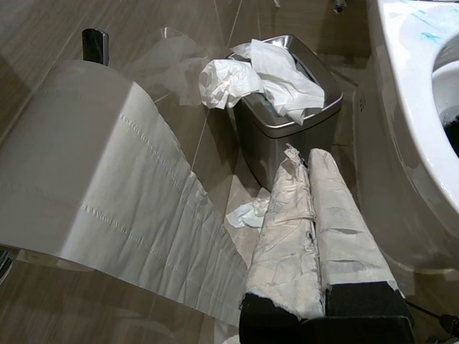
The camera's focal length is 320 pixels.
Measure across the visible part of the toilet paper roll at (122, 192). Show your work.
Real size ≈ 10.0 cm
Edge pixels: (98, 270), (152, 101)
Size in the image = √((152 − 98)² + (270 − 101)²) = 177 px
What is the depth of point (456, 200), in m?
0.35
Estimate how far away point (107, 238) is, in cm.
16.8
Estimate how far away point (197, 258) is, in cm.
31.5
